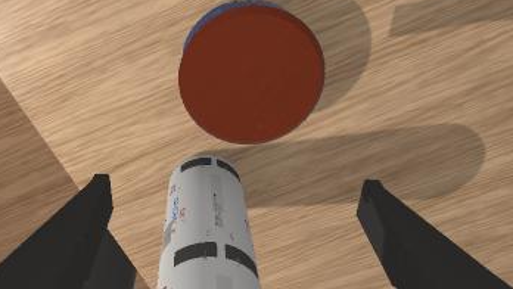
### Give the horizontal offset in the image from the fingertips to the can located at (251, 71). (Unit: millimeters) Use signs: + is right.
14

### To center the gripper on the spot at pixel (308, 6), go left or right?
right

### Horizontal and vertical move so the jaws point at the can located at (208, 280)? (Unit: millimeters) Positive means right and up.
-9, -58

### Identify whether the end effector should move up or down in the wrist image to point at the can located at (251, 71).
up

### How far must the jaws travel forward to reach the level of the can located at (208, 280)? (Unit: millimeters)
13

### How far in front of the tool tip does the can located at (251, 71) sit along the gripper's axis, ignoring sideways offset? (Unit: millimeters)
94

